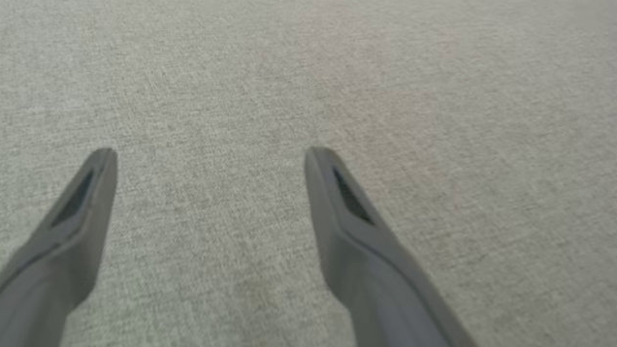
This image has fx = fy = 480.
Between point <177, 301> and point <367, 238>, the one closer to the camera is point <367, 238>.
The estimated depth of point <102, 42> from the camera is 20.7 cm.
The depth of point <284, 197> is 16.1 cm.
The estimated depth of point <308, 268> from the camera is 14.5 cm.
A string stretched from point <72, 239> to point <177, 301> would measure 5.8 cm.
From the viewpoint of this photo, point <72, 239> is 7.4 cm away.
